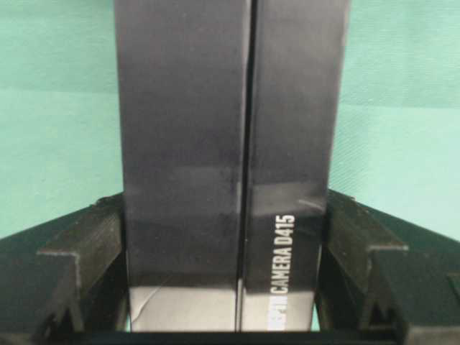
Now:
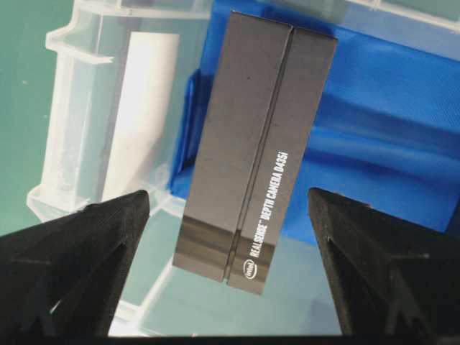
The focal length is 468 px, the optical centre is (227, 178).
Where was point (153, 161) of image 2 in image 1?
out of view
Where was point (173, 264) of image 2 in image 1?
out of view
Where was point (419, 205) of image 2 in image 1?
out of view
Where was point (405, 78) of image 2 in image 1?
out of view
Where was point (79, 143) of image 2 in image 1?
out of view
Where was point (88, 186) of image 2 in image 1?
out of view
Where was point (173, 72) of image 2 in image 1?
out of view
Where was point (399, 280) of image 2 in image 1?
on the gripper
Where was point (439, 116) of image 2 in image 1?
out of view
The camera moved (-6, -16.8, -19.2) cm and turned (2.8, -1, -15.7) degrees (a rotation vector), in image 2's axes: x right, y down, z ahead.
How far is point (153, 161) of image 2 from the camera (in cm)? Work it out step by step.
In image 1: out of view, so can't triangulate
Estimated depth ~ 28.7 cm
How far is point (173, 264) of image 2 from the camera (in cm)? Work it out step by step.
In image 1: out of view, so can't triangulate
Estimated depth ~ 26.1 cm
